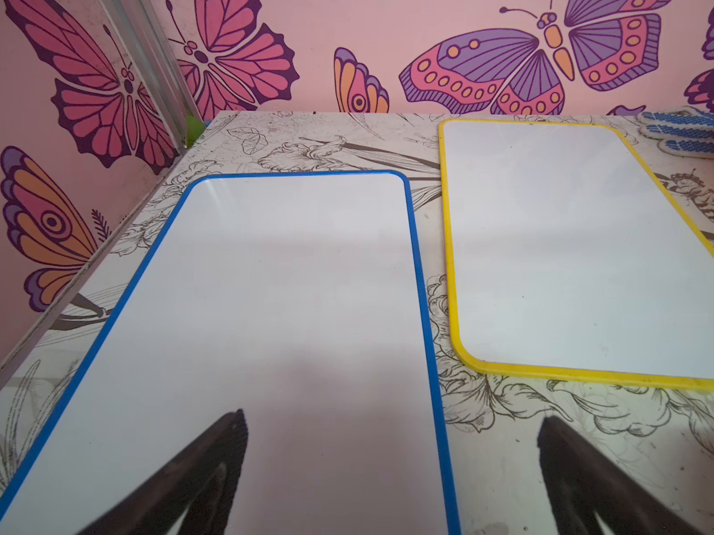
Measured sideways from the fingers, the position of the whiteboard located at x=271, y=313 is 8.2cm left.
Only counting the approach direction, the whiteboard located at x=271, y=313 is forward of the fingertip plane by 10.6cm.
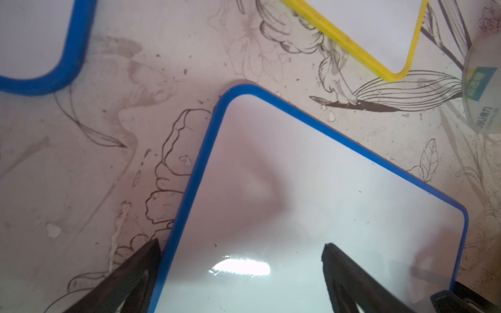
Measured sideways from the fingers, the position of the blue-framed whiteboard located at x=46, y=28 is 8.5cm left.
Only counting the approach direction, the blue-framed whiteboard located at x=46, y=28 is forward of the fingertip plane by 2.9cm.
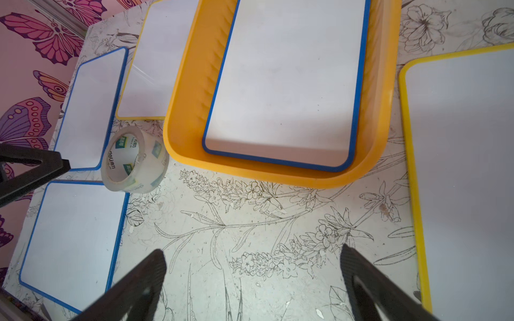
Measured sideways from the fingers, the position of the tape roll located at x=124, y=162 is 24.1cm left.
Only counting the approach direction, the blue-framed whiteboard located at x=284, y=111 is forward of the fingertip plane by 18.8cm.
